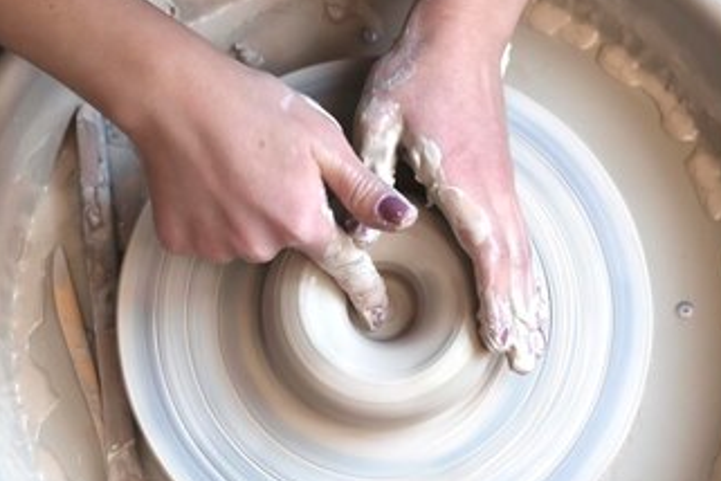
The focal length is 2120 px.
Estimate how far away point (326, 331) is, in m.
1.176
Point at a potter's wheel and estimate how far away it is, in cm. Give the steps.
Location: (403, 387)
Edge pixels: (147, 437), (650, 315)
Size in pixels = sqrt((650 - 147)^2 + (437 - 315)^2) = 518 px
True size ≈ 29.3 cm
Depth = focal length * true size / size in pixels = 2120 * 29.3 / 518 = 119.9 cm
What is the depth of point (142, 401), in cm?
121.3
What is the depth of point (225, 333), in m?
1.222
